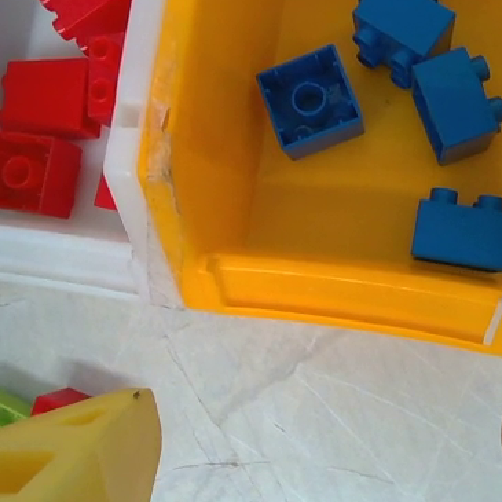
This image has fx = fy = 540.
(1) Pretend the robot grabs the blue lego @ (307,92) and brings it to the blue brick @ (402,28). Does the gripper carry it left or right in the frame?
(1) left
(2) right
Solution: 2
(2) From the blue brick @ (402,28) to the orange-yellow container @ (274,237): what is the 3D move in camera-relative left/right, up/down and forward/back?
(1) left 4.7 cm; up 7.4 cm; forward 3.0 cm
(2) left 4.7 cm; down 7.4 cm; forward 3.0 cm
(3) right 4.7 cm; down 7.4 cm; forward 3.0 cm
(4) right 4.7 cm; up 7.4 cm; forward 3.0 cm
Solution: 2
(3) Say the robot moves its gripper 20 cm forward in the direction it's pointing. Would the fingertips end up short of where they'd be level with the blue lego @ (307,92)?
(1) No
(2) Yes
Solution: 1
(4) Which vertical direction in the frame gets the blue lego @ (307,92) over to the orange-yellow container @ (274,237)?
(1) down
(2) up
Solution: 1
